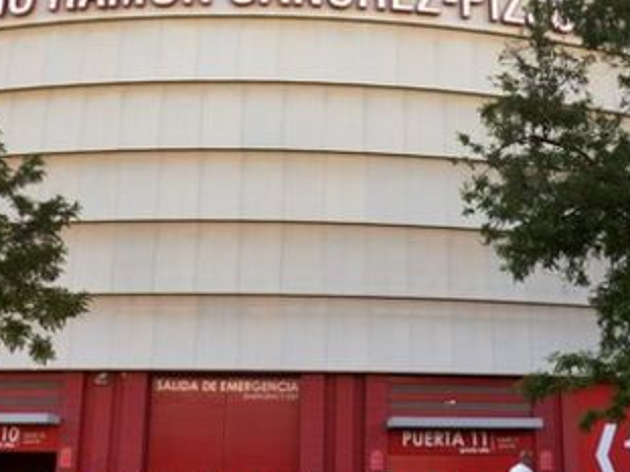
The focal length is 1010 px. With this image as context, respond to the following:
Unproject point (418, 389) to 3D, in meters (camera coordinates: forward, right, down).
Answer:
(31.92, 3.28, 4.86)

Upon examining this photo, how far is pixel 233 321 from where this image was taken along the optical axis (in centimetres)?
3195

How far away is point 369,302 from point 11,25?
1567 cm

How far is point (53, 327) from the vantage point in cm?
1844

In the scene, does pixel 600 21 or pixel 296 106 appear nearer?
pixel 600 21

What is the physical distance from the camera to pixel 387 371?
104 feet

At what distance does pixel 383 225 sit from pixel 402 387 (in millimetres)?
5169

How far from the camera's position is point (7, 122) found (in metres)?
34.7

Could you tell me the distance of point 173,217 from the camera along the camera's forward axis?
3249 cm

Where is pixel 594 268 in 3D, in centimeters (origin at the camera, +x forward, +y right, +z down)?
(3309, 933, 109)

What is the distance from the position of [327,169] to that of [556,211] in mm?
16741

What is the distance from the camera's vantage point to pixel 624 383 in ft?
50.7

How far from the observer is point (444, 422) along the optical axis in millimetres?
31088

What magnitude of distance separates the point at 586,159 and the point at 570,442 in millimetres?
16667

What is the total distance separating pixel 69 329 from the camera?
1276 inches

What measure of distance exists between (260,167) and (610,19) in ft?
55.7

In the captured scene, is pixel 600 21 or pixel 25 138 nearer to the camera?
pixel 600 21

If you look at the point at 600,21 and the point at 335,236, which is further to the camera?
the point at 335,236

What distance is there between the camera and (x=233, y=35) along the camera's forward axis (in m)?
33.4

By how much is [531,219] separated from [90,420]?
64.0ft

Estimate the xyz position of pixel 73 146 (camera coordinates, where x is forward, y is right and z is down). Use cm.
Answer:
(3354, -786, -294)
